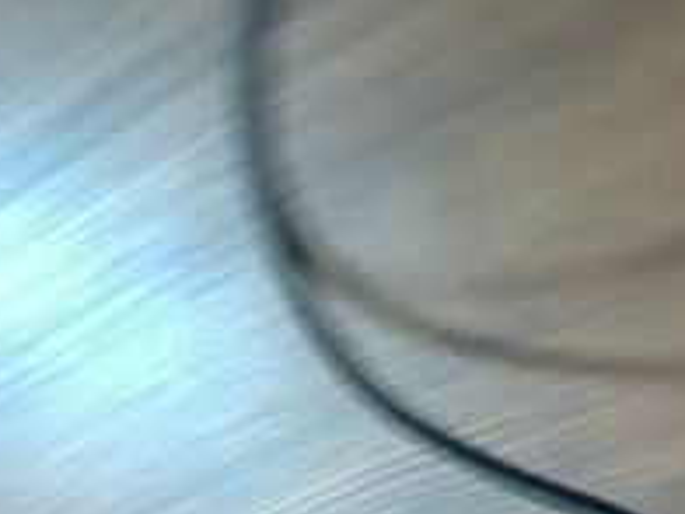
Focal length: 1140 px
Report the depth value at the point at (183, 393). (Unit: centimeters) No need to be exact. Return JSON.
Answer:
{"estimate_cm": 32}
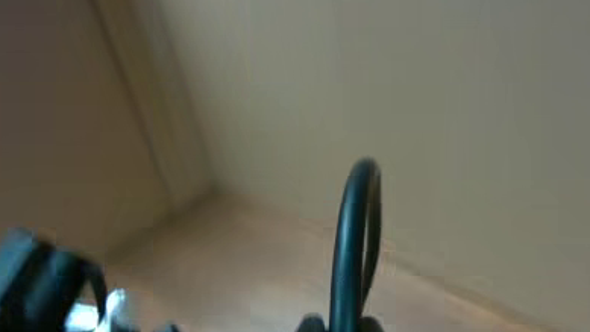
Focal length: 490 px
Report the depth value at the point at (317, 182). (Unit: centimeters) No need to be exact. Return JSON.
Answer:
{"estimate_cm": 86}
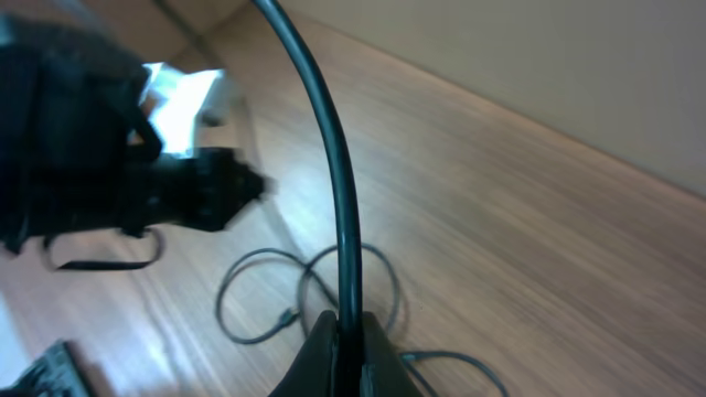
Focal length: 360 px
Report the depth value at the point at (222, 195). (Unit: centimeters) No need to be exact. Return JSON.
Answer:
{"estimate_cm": 27}
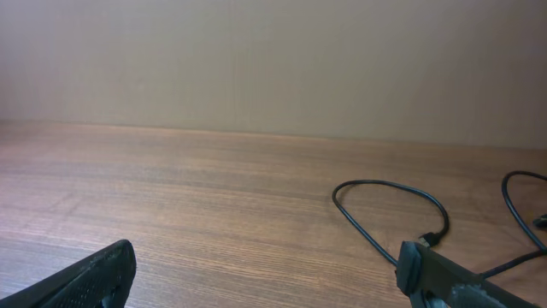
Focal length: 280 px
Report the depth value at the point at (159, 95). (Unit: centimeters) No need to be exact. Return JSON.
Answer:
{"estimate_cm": 66}
